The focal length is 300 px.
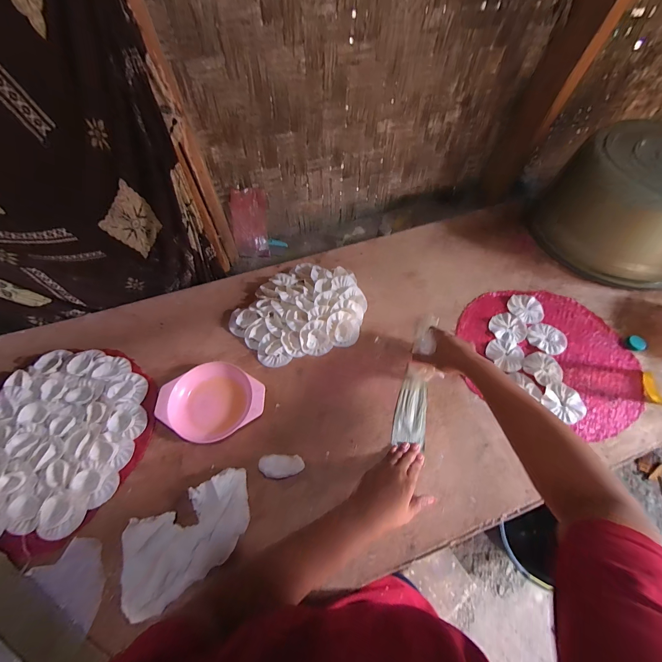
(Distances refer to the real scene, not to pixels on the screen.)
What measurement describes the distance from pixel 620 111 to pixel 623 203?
594 millimetres

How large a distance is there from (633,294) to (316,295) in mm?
726

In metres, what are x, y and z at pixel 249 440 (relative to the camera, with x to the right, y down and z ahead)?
(-0.148, 0.198, 0.545)

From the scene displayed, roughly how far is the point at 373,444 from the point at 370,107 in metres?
0.73

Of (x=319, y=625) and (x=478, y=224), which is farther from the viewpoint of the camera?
(x=478, y=224)

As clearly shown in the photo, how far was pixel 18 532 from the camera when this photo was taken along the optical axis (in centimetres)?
46.1

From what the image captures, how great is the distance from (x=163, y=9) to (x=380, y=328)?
0.64 meters

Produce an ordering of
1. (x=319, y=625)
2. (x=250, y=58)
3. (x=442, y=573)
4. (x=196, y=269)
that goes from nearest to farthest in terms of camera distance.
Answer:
(x=319, y=625)
(x=250, y=58)
(x=196, y=269)
(x=442, y=573)

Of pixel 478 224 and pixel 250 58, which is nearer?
pixel 250 58

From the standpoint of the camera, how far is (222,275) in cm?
75.2

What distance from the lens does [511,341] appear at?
644 mm

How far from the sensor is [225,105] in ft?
1.94

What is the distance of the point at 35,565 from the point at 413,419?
622mm

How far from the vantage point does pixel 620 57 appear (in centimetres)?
76.8

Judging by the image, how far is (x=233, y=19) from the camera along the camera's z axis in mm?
492

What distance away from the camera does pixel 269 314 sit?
0.65 meters

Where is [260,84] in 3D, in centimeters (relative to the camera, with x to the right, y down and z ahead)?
(-13.8, -47.8, 58.3)

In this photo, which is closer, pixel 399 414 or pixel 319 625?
pixel 319 625

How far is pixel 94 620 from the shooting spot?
416mm

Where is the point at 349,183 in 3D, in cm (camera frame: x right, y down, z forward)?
(5.2, -41.5, 84.8)

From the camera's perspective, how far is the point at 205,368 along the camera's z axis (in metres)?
0.58

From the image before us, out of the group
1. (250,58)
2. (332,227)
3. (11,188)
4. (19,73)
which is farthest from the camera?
(332,227)

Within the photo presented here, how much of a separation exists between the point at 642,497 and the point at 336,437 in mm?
1670
